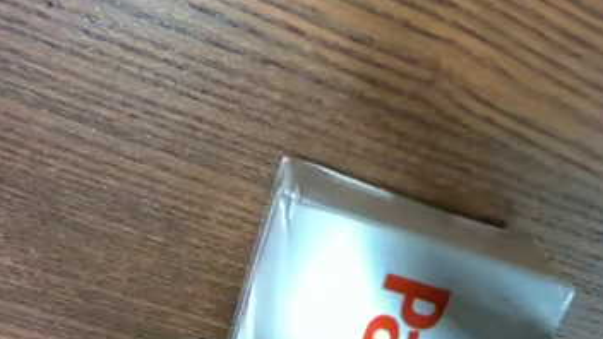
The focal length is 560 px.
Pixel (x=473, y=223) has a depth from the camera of one hundred three millimetres.
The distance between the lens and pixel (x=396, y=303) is eighty-one millimetres.
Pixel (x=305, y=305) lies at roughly eighty millimetres from the camera.
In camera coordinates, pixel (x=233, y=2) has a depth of one hundred millimetres.
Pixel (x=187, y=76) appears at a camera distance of one hundred five millimetres.
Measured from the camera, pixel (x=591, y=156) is one hundred two millimetres away.
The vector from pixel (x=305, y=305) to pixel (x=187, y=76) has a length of forty-eight millimetres.
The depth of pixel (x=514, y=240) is one hundred millimetres.
